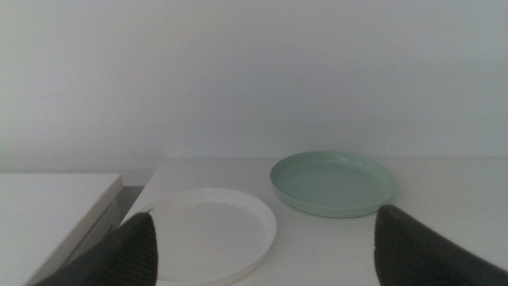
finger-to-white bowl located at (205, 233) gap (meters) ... 0.367
